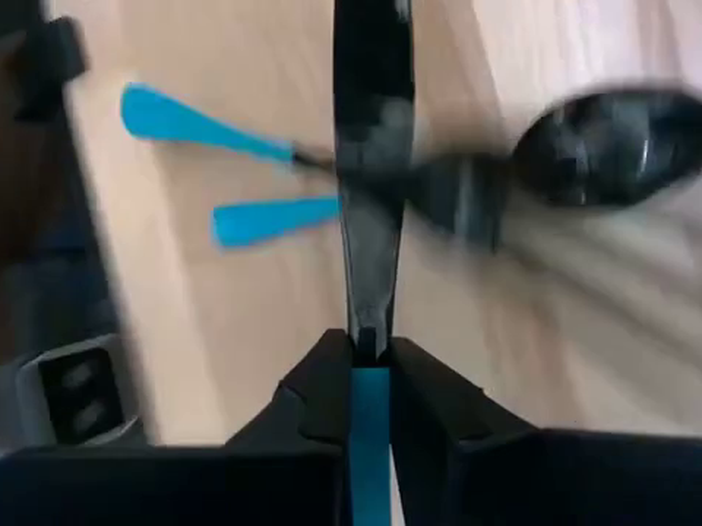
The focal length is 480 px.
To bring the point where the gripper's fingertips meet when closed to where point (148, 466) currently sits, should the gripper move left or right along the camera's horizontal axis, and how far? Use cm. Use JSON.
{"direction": "left", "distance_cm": 1.9}

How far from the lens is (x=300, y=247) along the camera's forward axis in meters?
0.18

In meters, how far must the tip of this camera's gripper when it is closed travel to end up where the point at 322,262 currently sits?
0.07

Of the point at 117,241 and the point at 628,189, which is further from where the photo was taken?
the point at 117,241

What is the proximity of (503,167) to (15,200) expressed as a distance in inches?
9.64

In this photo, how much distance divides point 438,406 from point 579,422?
4.19 inches

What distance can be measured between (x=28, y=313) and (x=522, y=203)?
0.21 m

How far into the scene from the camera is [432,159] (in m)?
0.15

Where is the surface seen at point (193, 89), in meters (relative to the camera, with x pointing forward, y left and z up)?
(0.193, 0.066, 0.072)

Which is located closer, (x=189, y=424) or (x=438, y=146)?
(x=438, y=146)

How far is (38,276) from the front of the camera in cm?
21.7

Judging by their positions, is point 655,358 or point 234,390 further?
point 234,390

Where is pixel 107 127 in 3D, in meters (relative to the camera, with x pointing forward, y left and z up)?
(0.215, 0.114, 0.063)

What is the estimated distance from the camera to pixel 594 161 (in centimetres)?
12.9

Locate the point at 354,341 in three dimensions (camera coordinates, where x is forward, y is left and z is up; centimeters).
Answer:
(9.3, -0.1, -1.5)

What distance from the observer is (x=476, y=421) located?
0.212ft

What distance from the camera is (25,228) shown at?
238 millimetres

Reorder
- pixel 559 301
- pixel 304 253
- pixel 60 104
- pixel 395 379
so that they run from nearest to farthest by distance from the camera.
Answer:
pixel 395 379
pixel 559 301
pixel 304 253
pixel 60 104

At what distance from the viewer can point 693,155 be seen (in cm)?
12.5

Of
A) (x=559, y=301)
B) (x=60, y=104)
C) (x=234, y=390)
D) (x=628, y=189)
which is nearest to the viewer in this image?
(x=628, y=189)

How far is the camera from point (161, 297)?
8.38 inches

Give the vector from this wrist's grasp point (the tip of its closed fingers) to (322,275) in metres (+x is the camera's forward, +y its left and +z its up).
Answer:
(0.071, 0.015, 0.014)

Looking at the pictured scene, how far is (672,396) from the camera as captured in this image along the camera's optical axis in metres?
0.14

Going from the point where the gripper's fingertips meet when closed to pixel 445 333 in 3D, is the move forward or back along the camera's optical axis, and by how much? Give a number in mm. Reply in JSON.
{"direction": "forward", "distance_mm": 55}

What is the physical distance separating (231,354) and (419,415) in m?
0.14

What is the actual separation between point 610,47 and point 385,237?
3.89 inches

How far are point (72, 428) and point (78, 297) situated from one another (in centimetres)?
6.0
